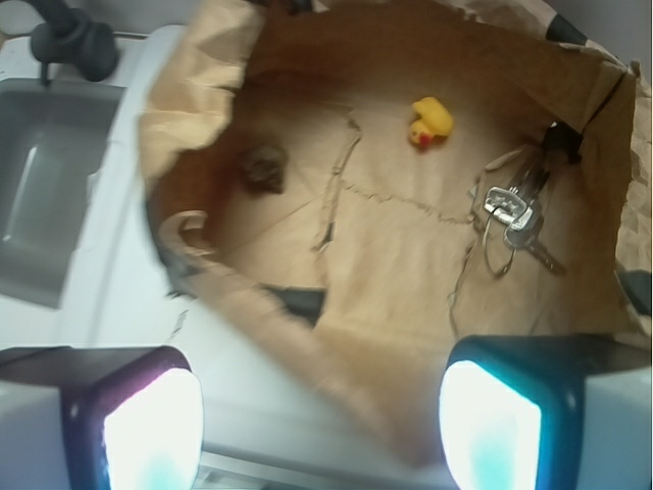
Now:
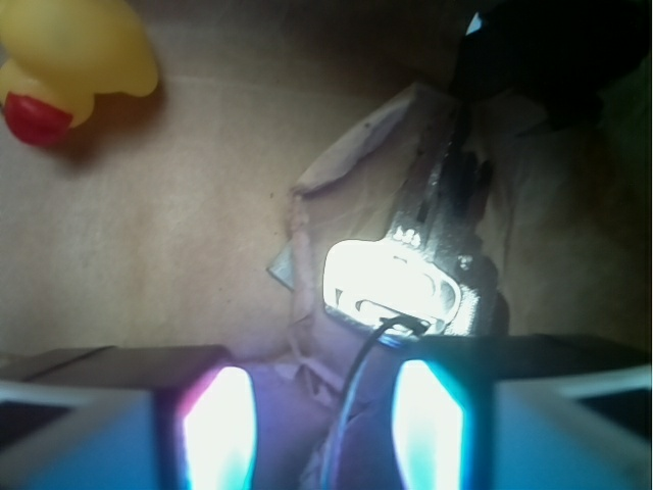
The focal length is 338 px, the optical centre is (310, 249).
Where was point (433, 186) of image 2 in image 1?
[525, 176]
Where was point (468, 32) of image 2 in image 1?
[551, 126]
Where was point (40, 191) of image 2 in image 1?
[411, 157]
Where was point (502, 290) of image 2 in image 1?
[543, 215]
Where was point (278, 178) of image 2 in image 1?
[476, 165]
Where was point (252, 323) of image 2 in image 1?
[461, 204]
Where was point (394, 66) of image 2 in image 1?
[522, 134]
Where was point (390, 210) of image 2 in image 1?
[510, 181]
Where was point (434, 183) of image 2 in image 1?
[526, 175]
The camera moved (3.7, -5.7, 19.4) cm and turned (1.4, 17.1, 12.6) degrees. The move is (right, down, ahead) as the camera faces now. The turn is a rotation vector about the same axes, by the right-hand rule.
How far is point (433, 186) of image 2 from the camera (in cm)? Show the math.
Match in image 1: (525, 176)
Lens distortion: too large to triangulate
Depth ≈ 7.9 cm
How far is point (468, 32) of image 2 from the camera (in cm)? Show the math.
Match in image 1: (551, 126)
Lens distortion: too large to triangulate
Depth ≈ 8.0 cm
